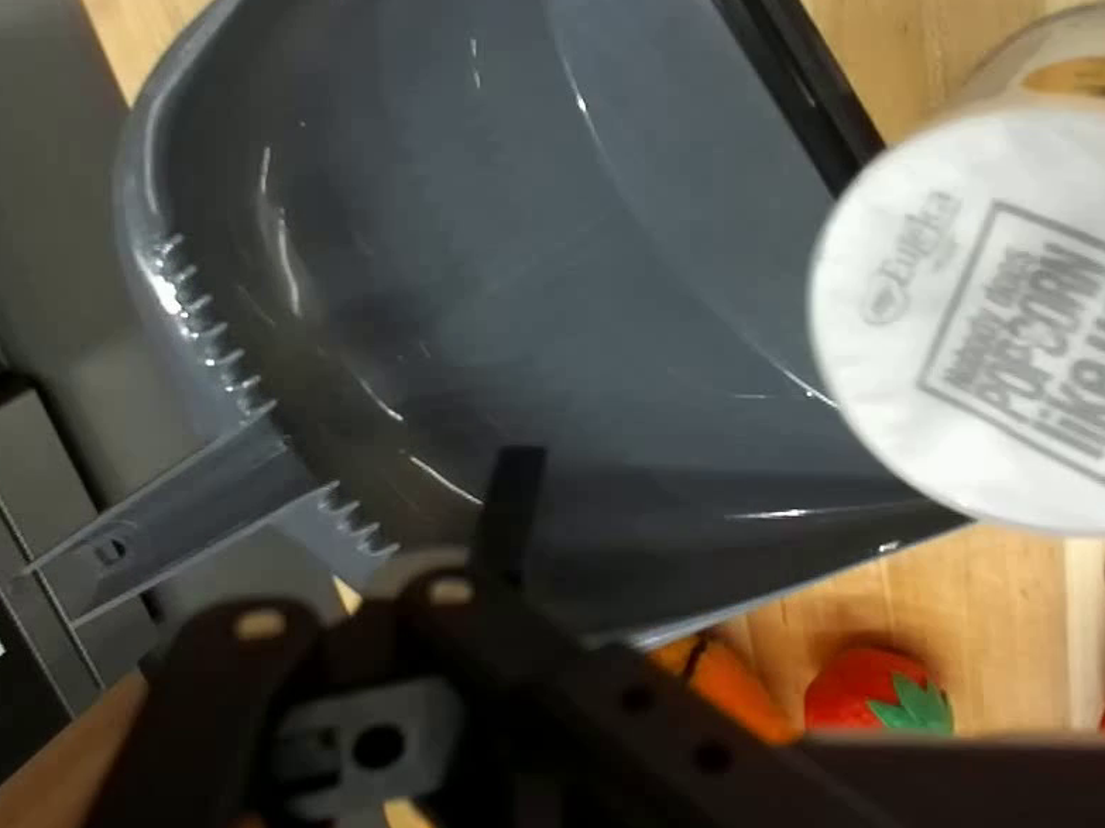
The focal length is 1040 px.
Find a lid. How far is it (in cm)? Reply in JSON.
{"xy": [1039, 350], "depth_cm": 17.7}
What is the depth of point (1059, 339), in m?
0.174
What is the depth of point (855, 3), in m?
0.249
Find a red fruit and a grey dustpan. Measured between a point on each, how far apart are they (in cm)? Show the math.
Red fruit: pixel (857, 686), depth ≈ 33.8 cm
Grey dustpan: pixel (476, 195), depth ≈ 31.9 cm
Gap across the image ≈ 19.9 cm
Depth gap = 33.8 - 31.9 = 1.9 cm
Distance = √(gap across the image² + depth gap²) = √(19.9² + 1.9²) = 20.0 cm
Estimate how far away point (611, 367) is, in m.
0.329
